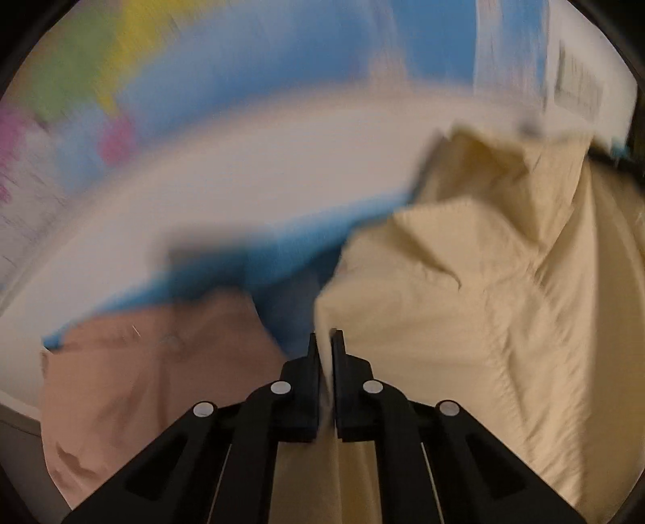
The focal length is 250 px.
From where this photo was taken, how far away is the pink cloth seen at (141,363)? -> Approx. 15.2 centimetres
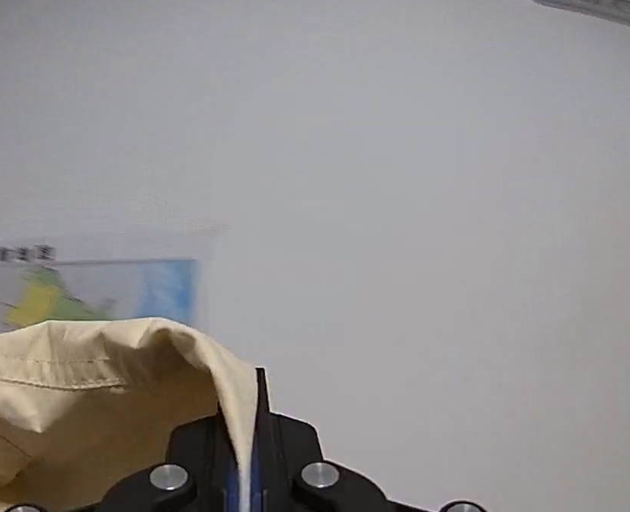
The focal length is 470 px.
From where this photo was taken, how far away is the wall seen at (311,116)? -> Approx. 81.6 centimetres
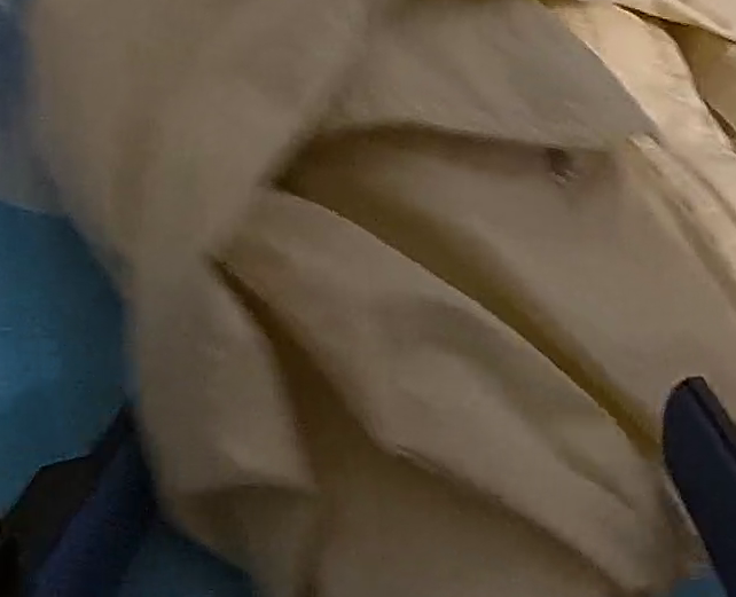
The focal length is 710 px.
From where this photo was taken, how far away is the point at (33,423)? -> Approx. 12.2 centimetres
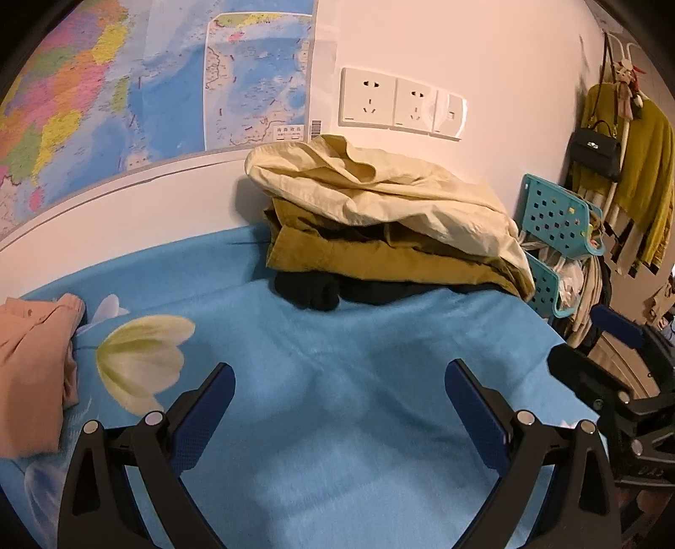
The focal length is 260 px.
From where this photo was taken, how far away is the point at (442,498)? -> Approx. 13.0 centimetres
